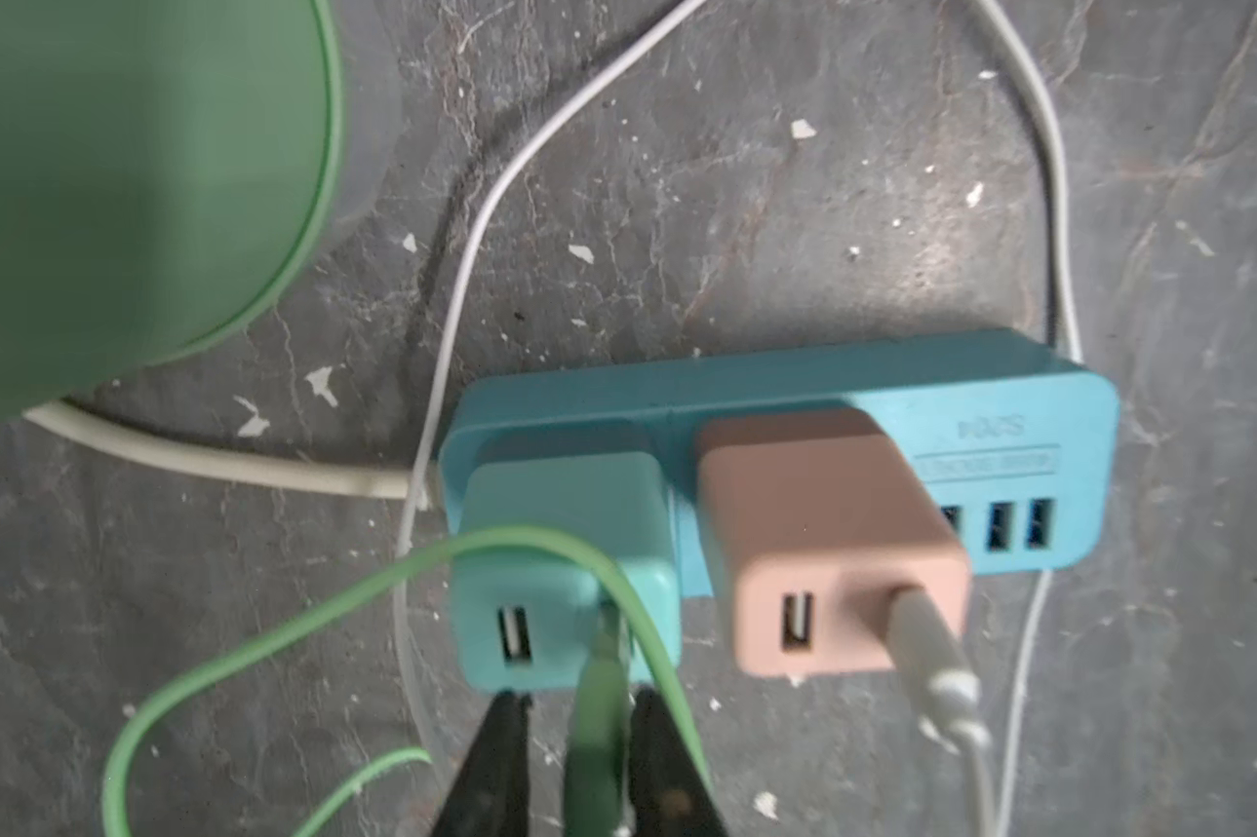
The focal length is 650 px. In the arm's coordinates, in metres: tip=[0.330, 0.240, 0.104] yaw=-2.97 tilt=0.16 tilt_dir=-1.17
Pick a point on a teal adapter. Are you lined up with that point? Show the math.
Teal adapter: pixel (560, 498)
Where the gripper would land: (594, 651)
Gap right in the picture: about -0.008 m
Gap up in the picture: about 0.013 m
Picture right, in the arm's axes = (cos(yaw), sin(yaw)) = (cos(-2.97), sin(-2.97)) = (-0.985, -0.171)
Picture up, in the arm's axes = (-sin(yaw), cos(yaw)) = (0.171, -0.985)
Move = gap right * picture right + gap up * picture up = -0.008 * (-0.985, -0.171) + 0.013 * (0.171, -0.985) = (0.010, -0.011) m
Goal = tip + move = (0.330, 0.240) + (0.010, -0.011) = (0.340, 0.229) m
Length of the move = sqrt(0.010^2 + (-0.011)^2) = 0.015 m
Lined up (within 0.02 m)? 0.015 < 0.02, so yes
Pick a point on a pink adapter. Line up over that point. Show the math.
Pink adapter: pixel (820, 539)
Where the gripper would land: (594, 651)
Gap right in the picture: about 0.038 m
Gap up in the picture: about 0.014 m
Picture right, in the arm's axes = (cos(yaw), sin(yaw)) = (cos(-2.97), sin(-2.97)) = (-0.985, -0.171)
Picture up, in the arm's axes = (-sin(yaw), cos(yaw)) = (0.171, -0.985)
Move = gap right * picture right + gap up * picture up = 0.038 * (-0.985, -0.171) + 0.014 * (0.171, -0.985) = (-0.035, -0.020) m
Goal = tip + move = (0.330, 0.240) + (-0.035, -0.020) = (0.295, 0.220) m
Length of the move = sqrt((-0.035)^2 + (-0.020)^2) = 0.040 m
Lined up already (within 0.02 m)? 0.040 >= 0.02, so no
